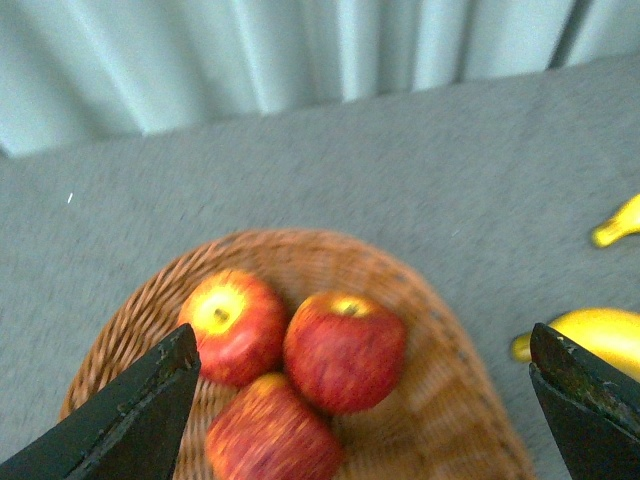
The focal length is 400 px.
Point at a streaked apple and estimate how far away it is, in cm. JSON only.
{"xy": [267, 435], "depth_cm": 19.5}
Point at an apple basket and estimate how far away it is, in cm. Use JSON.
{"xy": [441, 427], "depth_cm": 22.9}
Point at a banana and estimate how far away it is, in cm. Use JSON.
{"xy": [607, 332], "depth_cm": 25.7}
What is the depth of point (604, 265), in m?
0.315
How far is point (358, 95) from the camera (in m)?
0.463
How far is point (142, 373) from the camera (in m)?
0.076
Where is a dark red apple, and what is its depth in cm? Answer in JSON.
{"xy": [345, 342], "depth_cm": 20.7}
